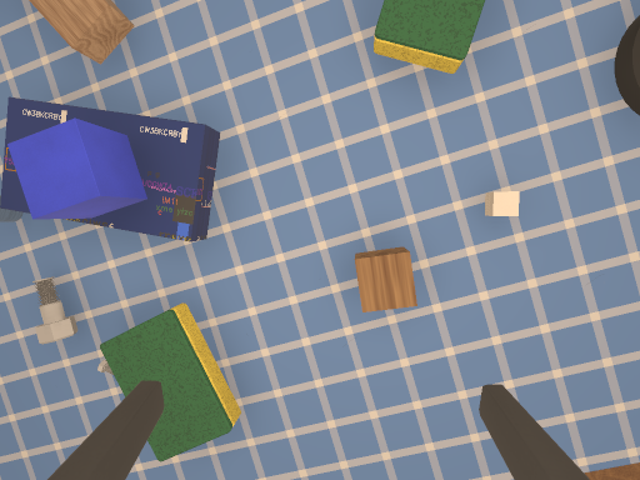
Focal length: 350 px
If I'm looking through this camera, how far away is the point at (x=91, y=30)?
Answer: 269 mm.
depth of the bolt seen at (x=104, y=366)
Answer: 310 mm.
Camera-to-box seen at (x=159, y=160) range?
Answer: 267 mm.
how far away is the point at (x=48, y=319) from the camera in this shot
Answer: 299 mm.
